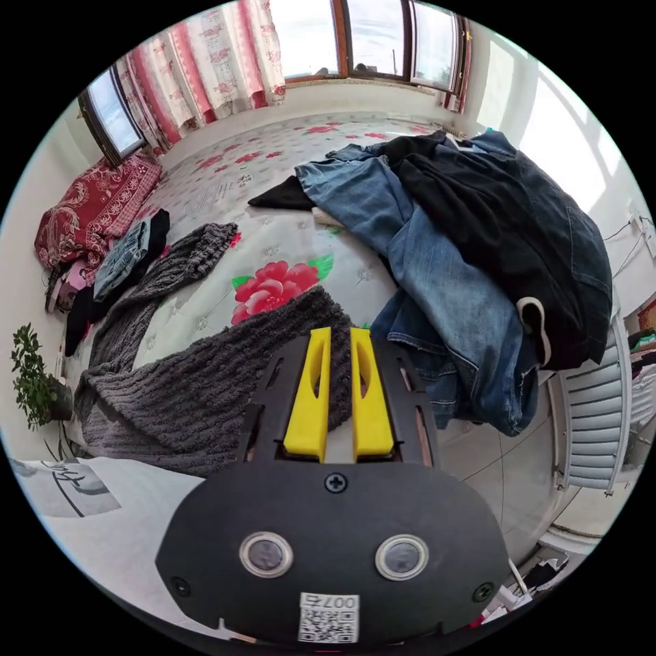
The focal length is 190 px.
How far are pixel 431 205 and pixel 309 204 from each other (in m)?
0.381

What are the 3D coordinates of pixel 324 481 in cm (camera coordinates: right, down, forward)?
(-0.2, 4.2, 4.6)

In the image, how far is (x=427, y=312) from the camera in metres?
0.283

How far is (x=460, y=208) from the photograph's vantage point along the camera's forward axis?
27.2 cm

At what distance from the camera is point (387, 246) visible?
374 millimetres

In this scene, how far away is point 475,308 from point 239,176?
112.4 centimetres

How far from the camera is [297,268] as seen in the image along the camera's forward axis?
458 millimetres

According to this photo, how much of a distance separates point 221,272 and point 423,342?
54.2 centimetres

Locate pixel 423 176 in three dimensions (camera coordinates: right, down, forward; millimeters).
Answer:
(220, -373, 325)

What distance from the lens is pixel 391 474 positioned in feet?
0.152

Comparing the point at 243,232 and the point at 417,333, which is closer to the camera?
the point at 417,333

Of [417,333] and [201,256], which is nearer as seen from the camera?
[417,333]

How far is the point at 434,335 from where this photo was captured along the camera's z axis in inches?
12.34

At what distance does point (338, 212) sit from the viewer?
459mm

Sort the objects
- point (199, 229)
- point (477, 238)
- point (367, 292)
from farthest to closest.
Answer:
point (199, 229) > point (367, 292) > point (477, 238)

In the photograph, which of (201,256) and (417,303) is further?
(201,256)

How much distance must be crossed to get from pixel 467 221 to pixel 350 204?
309mm

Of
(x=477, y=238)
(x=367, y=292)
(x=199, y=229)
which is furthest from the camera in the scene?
(x=199, y=229)

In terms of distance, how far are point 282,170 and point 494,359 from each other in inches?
40.27

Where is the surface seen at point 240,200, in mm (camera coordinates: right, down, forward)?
(-359, -546, 613)

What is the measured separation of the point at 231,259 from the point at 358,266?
0.367 meters

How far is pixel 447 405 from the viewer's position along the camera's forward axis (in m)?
0.274

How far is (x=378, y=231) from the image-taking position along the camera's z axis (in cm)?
40.1
